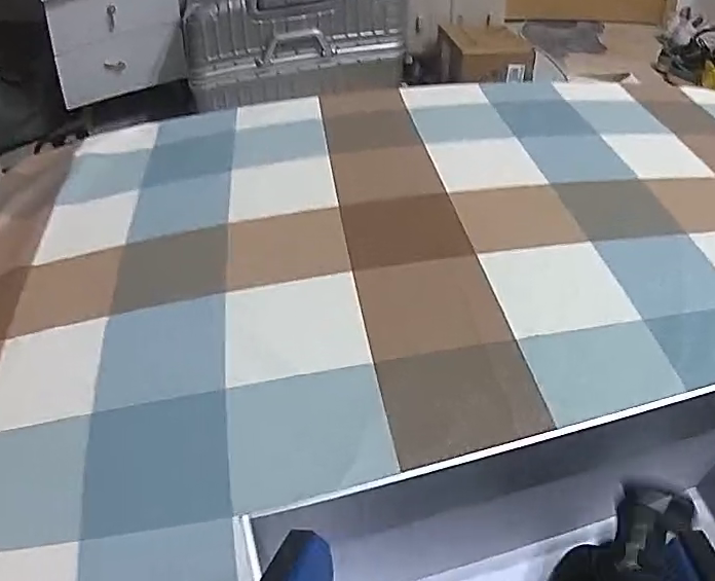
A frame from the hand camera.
What's the 3D distance the surface at (85, 13) to the checked tablecloth located at (393, 260), in inches? No need to be exact.
Answer: It comes to 56in.
What's the 3D distance the surface at (504, 196) to the surface at (616, 220), in inches? No need to be exact.
Answer: It comes to 3in.
What's the 3D distance the surface at (378, 310) to the surface at (26, 254), in inches? No need to be exact.
Answer: It comes to 9in.
What's the 3D distance the surface at (240, 140) to the surface at (153, 428), in inches? No need to be exact.
Answer: It comes to 10in.
Check if the checked tablecloth located at (393, 260) is closer to camera than the surface at (153, 428).
Answer: Nope
How far off is the surface at (378, 310) from whoever took this picture, in inches? No need to be exact.
Answer: Roughly 12in from the viewpoint.
Is the surface at (26, 254) more in the foreground than the surface at (240, 140)?
Answer: Yep
what is distance of the surface at (616, 220) to the camera
In inches, please. No need to be exact.
Answer: About 13in.
